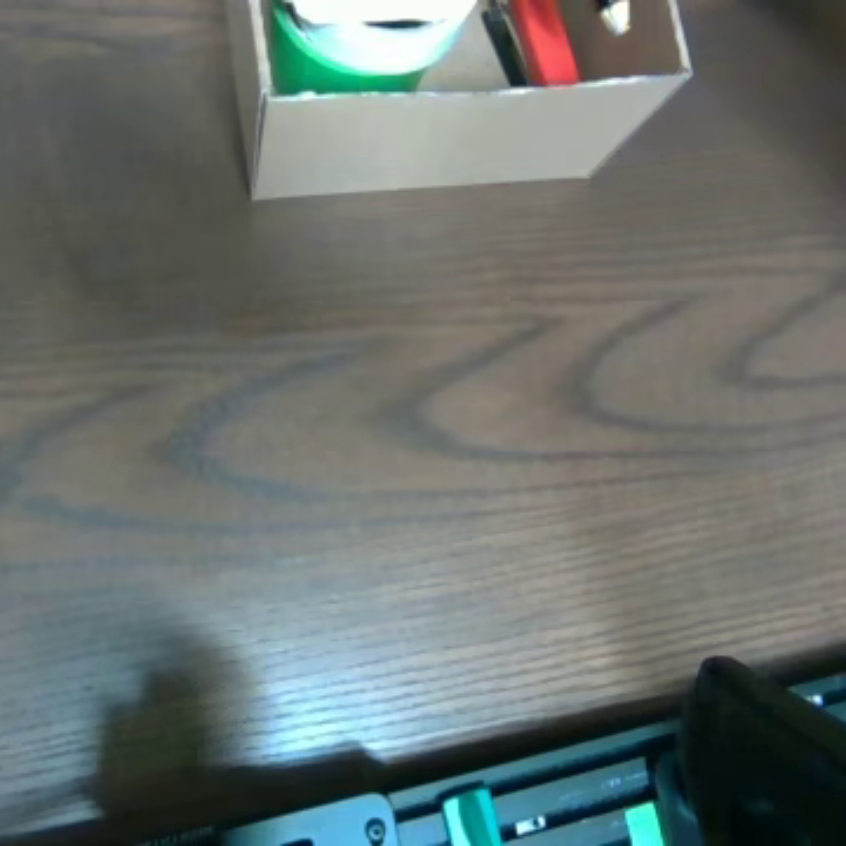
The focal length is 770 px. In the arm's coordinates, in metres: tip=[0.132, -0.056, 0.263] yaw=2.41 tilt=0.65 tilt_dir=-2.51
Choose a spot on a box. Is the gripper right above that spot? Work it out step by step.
Box: pixel (330, 142)
Spot straight below the gripper: (236, 598)
Error right in the picture ≈ 0.033 m
Error up in the picture ≈ 0.203 m
Picture right, in the arm's axes = (cos(yaw), sin(yaw)) = (cos(2.41), sin(2.41)) = (-0.744, 0.668)
Picture up, in the arm's axes = (-sin(yaw), cos(yaw)) = (-0.668, -0.744)
Move = error right * picture right + error up * picture up = 0.033 * (-0.744, 0.668) + 0.203 * (-0.668, -0.744) = (-0.160, -0.129) m
New position = tip + move = (0.132, -0.056) + (-0.160, -0.129) = (-0.028, -0.185) m
Length of the move = sqrt((-0.160)^2 + (-0.129)^2) = 0.206 m
Lined up (within 0.02 m)? 0.206 >= 0.02, so no
